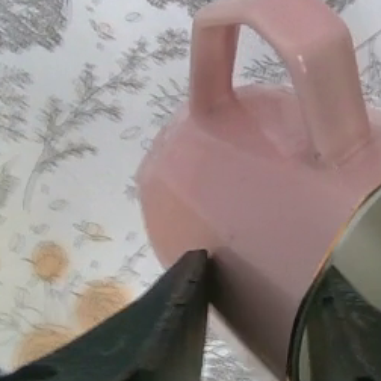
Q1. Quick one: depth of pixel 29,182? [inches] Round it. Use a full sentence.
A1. The camera is separated from pixel 29,182 by 13 in.

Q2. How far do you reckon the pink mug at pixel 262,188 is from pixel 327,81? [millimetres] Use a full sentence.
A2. Going straight from the pink mug at pixel 262,188 to pixel 327,81 covers 31 mm.

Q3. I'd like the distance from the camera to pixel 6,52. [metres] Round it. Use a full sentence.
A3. From the viewpoint of this photo, pixel 6,52 is 0.33 m away.

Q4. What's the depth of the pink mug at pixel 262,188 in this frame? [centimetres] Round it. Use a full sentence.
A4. From where the picture was taken, the pink mug at pixel 262,188 is about 13 cm away.

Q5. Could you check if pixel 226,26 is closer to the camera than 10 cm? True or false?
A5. False

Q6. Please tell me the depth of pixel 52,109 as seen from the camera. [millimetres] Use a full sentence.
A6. The camera is separated from pixel 52,109 by 332 mm.

